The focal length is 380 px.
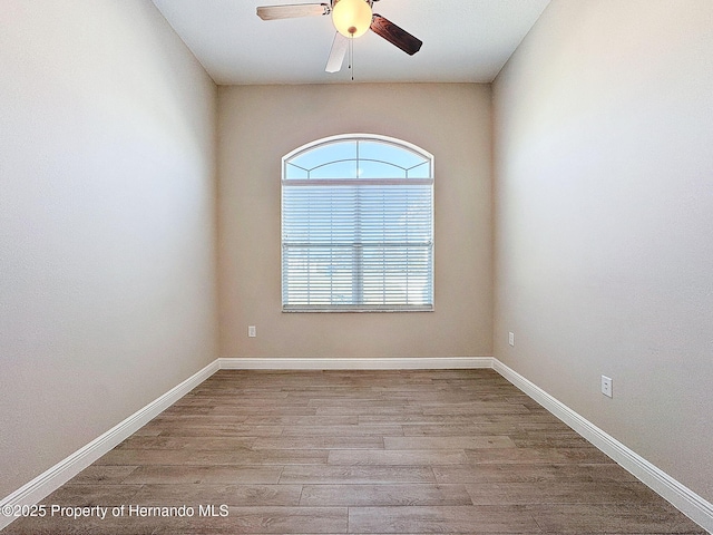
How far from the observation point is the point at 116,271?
2252mm

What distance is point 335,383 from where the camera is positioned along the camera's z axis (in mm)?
3373

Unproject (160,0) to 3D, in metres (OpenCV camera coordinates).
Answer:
(-1.39, -1.89, 2.67)

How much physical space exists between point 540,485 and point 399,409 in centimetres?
112

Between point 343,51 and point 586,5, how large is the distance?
1514 millimetres

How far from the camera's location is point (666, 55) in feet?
5.57

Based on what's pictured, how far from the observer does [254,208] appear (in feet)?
12.8

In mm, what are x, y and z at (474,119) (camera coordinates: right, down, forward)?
(1217, -1528, 3895)

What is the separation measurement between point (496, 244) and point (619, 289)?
72.1 inches

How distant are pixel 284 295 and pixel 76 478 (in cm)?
233

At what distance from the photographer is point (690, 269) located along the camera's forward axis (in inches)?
62.2

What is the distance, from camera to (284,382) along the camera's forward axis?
135 inches

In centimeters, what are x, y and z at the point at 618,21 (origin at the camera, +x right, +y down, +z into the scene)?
(140, -131, 201)

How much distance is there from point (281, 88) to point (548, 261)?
306cm

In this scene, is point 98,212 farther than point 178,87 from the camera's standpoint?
No

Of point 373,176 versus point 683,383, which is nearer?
point 683,383

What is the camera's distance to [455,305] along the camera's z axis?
154 inches

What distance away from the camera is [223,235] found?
3908 millimetres

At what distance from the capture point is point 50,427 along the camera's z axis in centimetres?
176

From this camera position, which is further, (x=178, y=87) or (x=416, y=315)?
(x=416, y=315)

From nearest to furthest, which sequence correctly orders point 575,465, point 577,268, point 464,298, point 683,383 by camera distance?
point 683,383 → point 575,465 → point 577,268 → point 464,298

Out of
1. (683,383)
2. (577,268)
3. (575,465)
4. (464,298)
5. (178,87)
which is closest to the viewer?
(683,383)

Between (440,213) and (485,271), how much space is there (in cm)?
76
